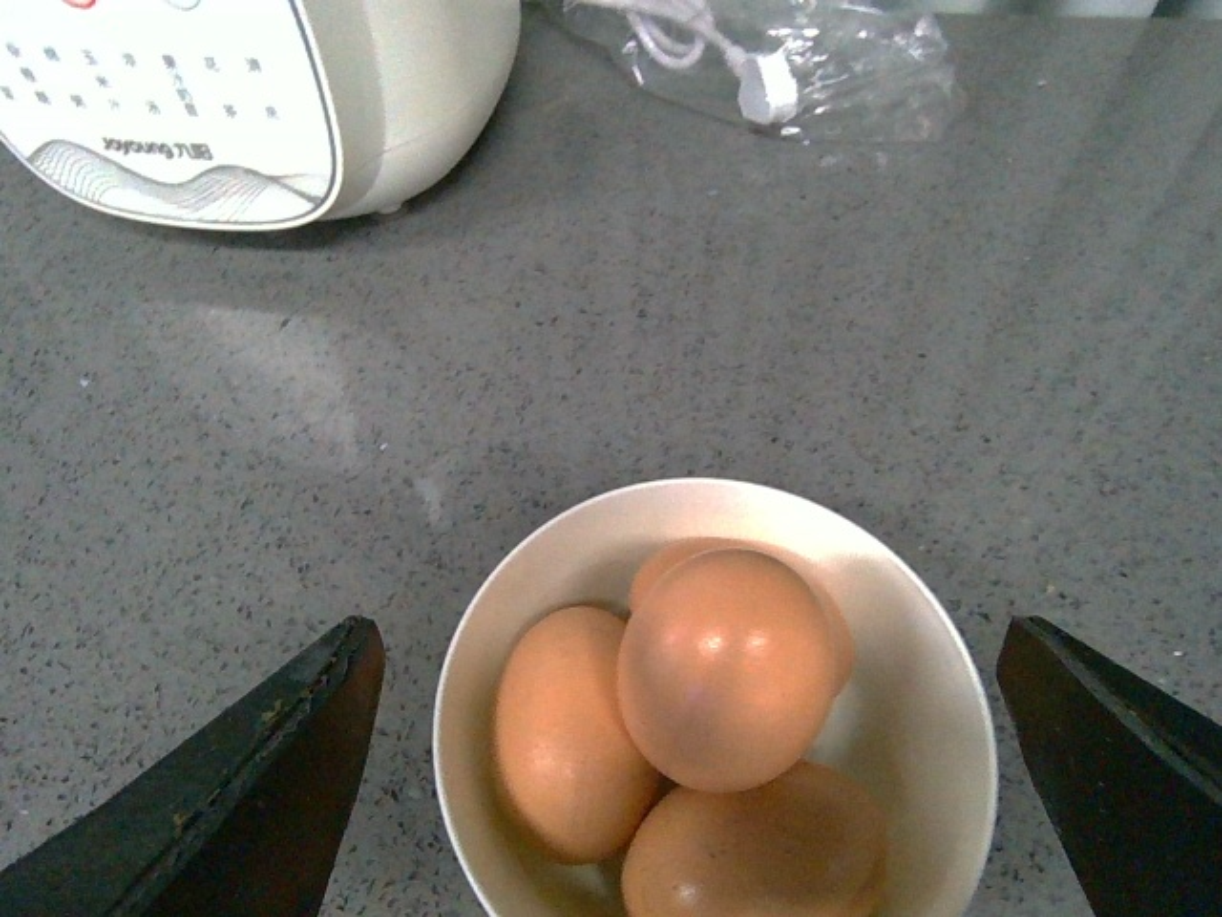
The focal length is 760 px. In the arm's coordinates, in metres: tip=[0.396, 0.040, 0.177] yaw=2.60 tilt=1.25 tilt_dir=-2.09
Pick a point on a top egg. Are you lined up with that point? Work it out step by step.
Top egg: at (732, 669)
Going straight down, the gripper lands at: (668, 785)
Offset right in the picture ≈ 0.011 m
Offset up in the picture ≈ 0.011 m
Picture right, in the arm's axes = (cos(yaw), sin(yaw)) = (cos(2.60), sin(2.60)) = (-0.857, 0.516)
Picture up, in the arm's axes = (-sin(yaw), cos(yaw)) = (-0.516, -0.857)
Move = offset right × picture right + offset up × picture up = 0.011 × (-0.857, 0.516) + 0.011 × (-0.516, -0.857) = (-0.015, -0.004) m
Target = tip + move = (0.396, 0.040) + (-0.015, -0.004) = (0.381, 0.036) m
Length of the move = √((-0.015)² + (-0.004)²) = 0.016 m
Lined up (within 0.02 m)? 0.016 < 0.02, so yes
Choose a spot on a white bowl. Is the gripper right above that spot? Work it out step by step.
White bowl: at (946, 715)
Going straight down, the gripper lands at: (668, 785)
Offset right in the picture ≈ 0.061 m
Offset up in the picture ≈ 0.019 m
Picture right, in the arm's axes = (cos(yaw), sin(yaw)) = (cos(2.60), sin(2.60)) = (-0.857, 0.516)
Picture up, in the arm's axes = (-sin(yaw), cos(yaw)) = (-0.516, -0.857)
Move = offset right × picture right + offset up × picture up = 0.061 × (-0.857, 0.516) + 0.019 × (-0.516, -0.857) = (-0.062, 0.015) m
Target = tip + move = (0.396, 0.040) + (-0.062, 0.015) = (0.334, 0.055) m
Length of the move = √((-0.062)² + 0.015²) = 0.064 m
Lined up (within 0.02 m)? 0.064 ≥ 0.02, so no
